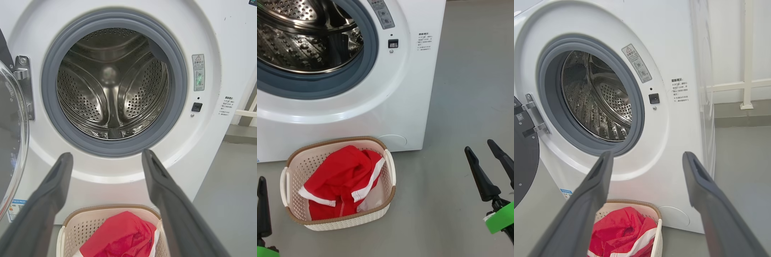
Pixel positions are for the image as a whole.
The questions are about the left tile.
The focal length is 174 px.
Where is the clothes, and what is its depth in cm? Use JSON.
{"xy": [119, 235], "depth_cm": 39.4}
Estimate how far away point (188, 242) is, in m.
0.05
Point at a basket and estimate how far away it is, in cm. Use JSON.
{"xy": [105, 207], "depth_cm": 48.6}
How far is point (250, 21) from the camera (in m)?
0.32
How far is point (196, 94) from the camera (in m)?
0.39
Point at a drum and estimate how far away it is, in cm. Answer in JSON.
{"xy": [112, 82], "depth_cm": 66.3}
